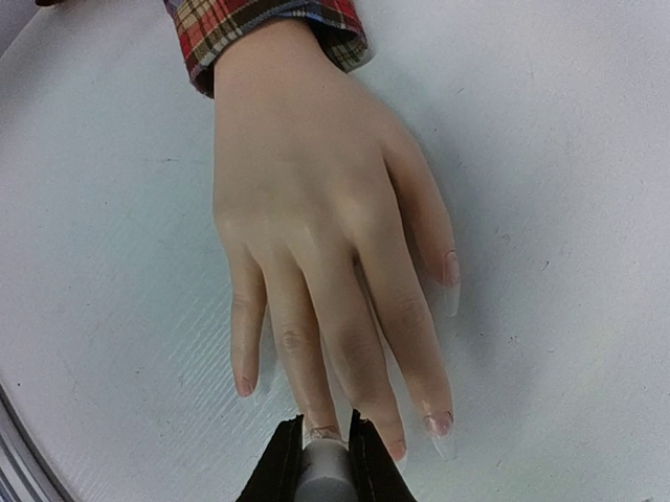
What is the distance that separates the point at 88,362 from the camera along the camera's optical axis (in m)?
0.16

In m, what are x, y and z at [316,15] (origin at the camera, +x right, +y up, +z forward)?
(-0.005, 0.104, 0.135)

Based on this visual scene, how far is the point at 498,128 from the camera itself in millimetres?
152

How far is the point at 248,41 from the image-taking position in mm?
133

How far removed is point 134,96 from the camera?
0.625ft

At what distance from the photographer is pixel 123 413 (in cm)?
15.6

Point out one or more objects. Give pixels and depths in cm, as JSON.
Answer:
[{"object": "grey applicator handle", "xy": [327, 481], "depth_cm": 6.6}, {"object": "index nail", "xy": [438, 424], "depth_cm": 11.0}]

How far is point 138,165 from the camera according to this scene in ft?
0.59

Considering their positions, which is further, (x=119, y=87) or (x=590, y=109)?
(x=119, y=87)

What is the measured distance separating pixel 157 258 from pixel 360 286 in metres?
0.11

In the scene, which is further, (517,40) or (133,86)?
(133,86)

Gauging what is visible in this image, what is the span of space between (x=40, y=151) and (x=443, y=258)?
27.6 cm

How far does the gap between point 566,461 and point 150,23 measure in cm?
36.4

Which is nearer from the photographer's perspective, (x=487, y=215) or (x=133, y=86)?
(x=487, y=215)

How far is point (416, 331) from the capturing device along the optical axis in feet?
0.38

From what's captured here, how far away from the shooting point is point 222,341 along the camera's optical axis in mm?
154

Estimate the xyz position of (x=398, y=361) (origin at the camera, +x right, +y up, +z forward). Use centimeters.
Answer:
(2.4, -3.7, 11.6)

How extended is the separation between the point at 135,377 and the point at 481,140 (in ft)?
0.67
